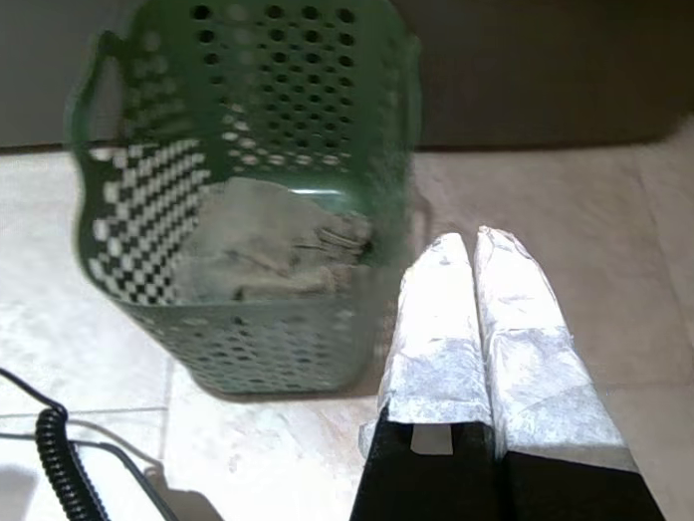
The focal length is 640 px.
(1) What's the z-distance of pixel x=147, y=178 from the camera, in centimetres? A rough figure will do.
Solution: 69
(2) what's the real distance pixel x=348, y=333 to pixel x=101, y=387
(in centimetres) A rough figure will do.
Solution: 35
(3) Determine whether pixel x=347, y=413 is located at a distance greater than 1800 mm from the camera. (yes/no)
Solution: No
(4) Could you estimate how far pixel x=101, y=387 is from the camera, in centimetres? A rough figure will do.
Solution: 79
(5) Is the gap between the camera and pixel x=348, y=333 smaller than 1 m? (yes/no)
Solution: Yes
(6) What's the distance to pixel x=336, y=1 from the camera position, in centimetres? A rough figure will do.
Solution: 72
